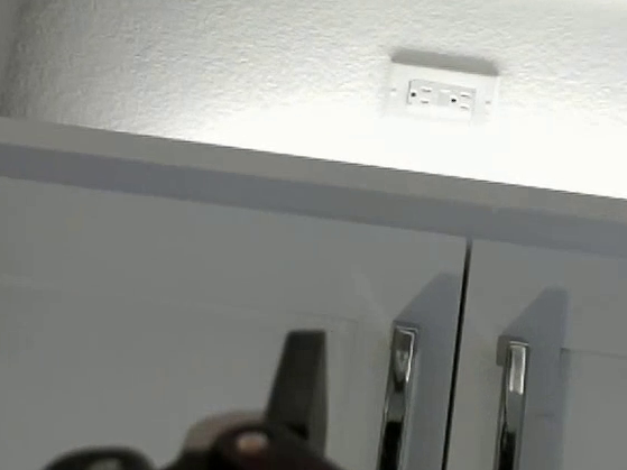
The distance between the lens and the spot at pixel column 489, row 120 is 33.1 in.
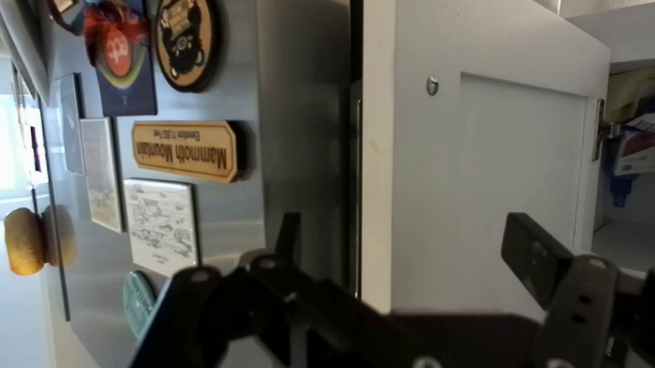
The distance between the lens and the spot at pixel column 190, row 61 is 7.9 in.
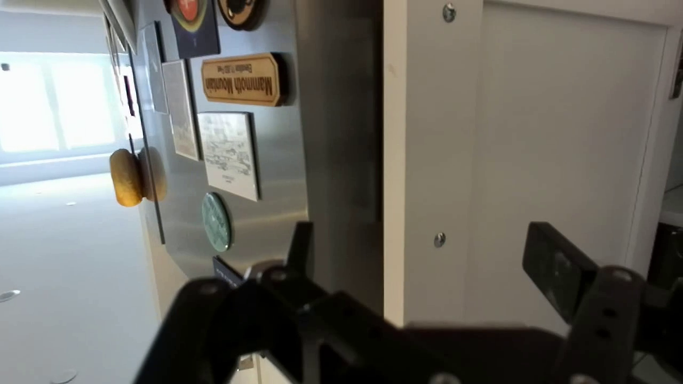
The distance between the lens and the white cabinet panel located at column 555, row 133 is 11.9 in.
